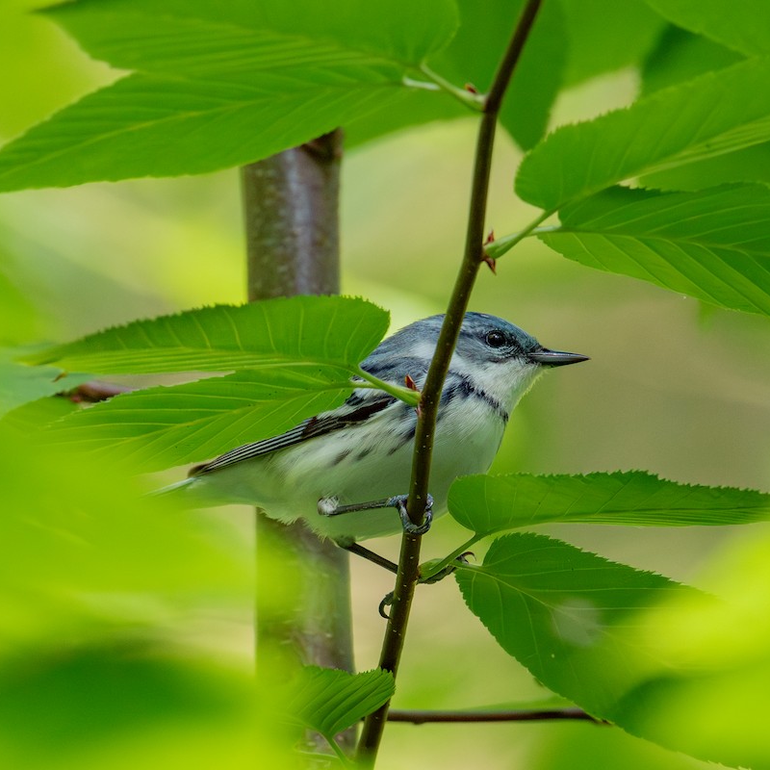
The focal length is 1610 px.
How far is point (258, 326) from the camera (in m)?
0.356
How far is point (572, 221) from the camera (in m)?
0.362
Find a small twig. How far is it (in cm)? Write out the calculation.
Location: (493, 717)
Edges: (389, 717), (613, 724)
Size in pixels = sqrt((613 - 389)^2 + (724 - 717)^2) = 224 px
Real size ≈ 6.2 cm
Depth = focal length * real size / size in pixels = 1610 * 6.2 / 224 = 44.6 cm
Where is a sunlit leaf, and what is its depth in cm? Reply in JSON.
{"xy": [178, 128], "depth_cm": 35.7}
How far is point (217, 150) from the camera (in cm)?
36.1
